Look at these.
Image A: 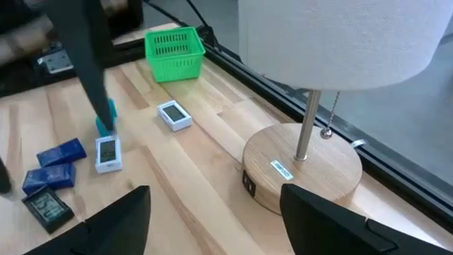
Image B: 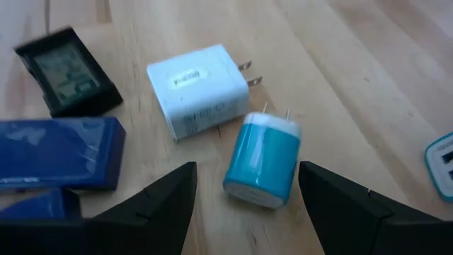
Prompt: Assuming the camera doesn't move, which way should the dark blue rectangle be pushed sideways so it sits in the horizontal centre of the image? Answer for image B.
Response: Right.

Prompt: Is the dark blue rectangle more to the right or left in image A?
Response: Left.

